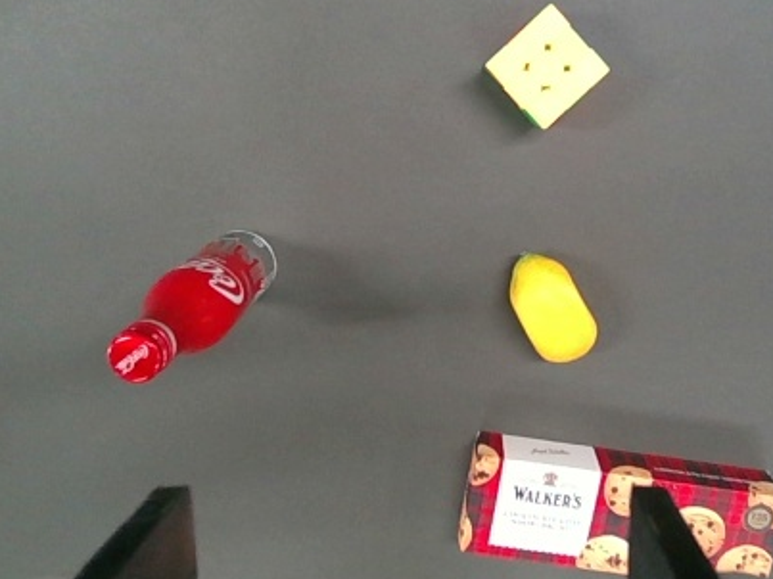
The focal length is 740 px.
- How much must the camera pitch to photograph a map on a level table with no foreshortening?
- 17 degrees
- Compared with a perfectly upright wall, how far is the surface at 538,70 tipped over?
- 83 degrees
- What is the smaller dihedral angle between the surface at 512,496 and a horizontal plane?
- 3 degrees
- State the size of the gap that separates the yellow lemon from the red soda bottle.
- 16.6 centimeters
